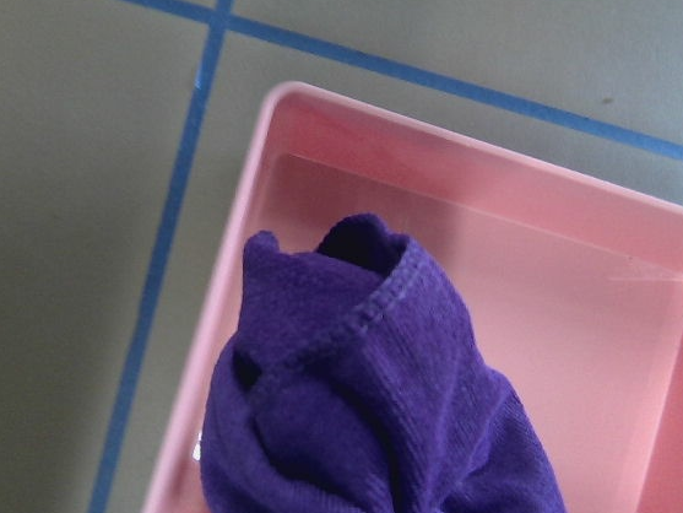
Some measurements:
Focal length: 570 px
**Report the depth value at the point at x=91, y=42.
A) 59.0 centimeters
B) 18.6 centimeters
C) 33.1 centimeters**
C

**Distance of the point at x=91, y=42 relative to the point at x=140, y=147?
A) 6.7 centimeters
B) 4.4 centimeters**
A

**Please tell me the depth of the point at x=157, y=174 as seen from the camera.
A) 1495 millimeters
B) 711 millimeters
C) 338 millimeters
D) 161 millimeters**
C

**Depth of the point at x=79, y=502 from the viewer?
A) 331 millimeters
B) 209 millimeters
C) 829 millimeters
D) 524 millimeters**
A

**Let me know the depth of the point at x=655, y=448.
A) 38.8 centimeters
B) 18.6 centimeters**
A

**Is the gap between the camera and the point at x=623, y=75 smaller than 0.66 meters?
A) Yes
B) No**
A

